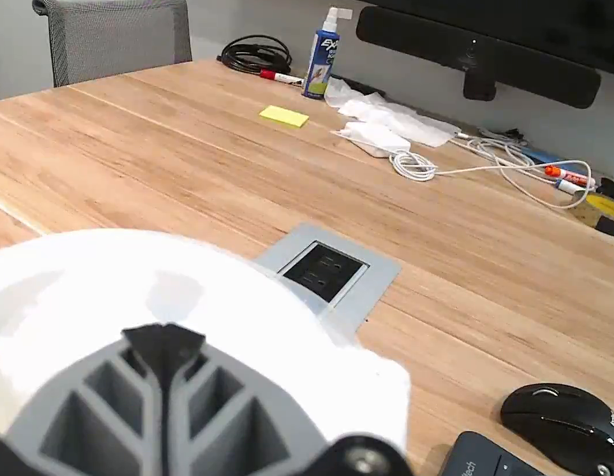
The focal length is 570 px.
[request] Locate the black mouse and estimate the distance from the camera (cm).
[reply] (565, 419), 44 cm
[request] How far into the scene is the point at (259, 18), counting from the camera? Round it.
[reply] About 140 cm
